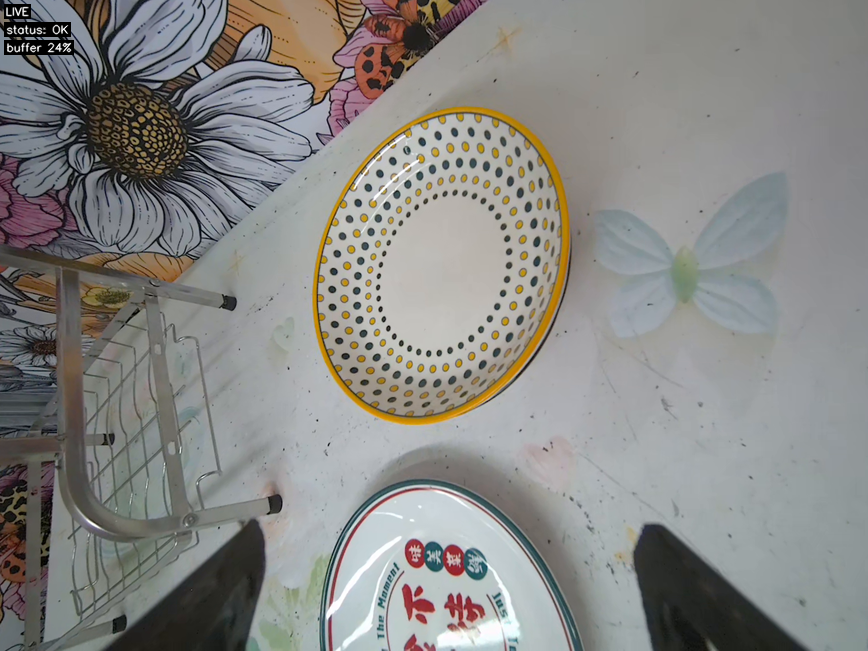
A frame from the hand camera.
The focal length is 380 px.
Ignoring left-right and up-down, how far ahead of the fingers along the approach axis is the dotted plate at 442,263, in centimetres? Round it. 21 cm
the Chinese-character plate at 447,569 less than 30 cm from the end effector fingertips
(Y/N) Y
